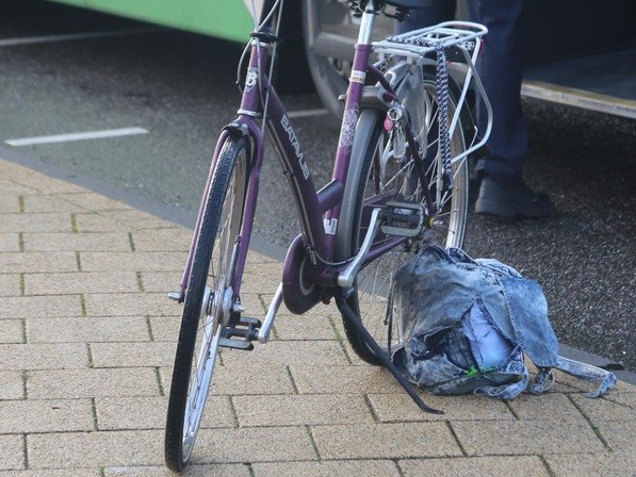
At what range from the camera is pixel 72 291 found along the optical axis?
485 centimetres

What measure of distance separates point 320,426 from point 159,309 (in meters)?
0.95

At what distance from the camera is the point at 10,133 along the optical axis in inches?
282

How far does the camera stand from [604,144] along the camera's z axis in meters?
6.78

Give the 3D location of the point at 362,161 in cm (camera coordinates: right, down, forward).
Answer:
(11, -19, 399)

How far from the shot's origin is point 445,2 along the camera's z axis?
5698 mm

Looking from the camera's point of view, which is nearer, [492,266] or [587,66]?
[492,266]

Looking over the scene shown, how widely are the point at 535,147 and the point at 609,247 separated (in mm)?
1384

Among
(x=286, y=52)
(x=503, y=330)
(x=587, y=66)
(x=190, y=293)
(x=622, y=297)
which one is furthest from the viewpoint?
(x=286, y=52)

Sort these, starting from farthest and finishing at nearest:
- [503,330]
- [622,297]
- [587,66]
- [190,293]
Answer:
[587,66], [622,297], [503,330], [190,293]

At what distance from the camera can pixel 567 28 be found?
6.55 metres

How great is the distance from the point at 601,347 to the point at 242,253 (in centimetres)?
134

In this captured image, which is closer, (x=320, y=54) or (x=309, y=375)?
(x=309, y=375)

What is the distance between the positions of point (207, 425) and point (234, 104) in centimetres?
402

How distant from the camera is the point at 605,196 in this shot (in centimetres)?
602

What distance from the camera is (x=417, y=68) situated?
4.27 meters

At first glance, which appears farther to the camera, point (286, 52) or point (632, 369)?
point (286, 52)

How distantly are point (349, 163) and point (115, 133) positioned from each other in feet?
10.9

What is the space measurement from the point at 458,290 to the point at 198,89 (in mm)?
4172

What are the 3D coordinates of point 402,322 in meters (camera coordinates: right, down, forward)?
(0.22, 0.21, 4.21)

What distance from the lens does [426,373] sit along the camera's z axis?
162 inches

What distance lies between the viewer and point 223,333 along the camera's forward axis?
3.69m

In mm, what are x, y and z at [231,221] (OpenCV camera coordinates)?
(-192, -37, 3647)
